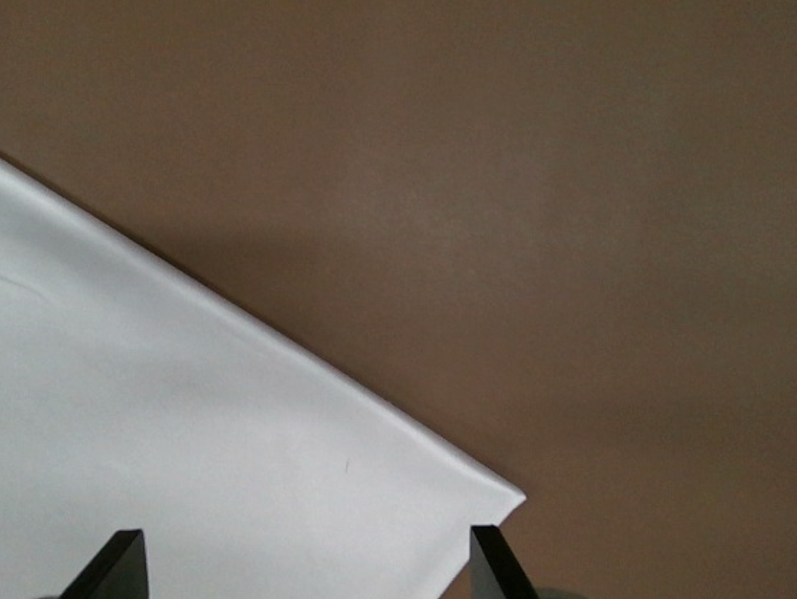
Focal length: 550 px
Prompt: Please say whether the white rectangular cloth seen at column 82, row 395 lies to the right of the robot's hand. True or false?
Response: False.

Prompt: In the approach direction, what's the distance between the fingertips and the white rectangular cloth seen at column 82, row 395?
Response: 0.220 meters in the pointing direction.

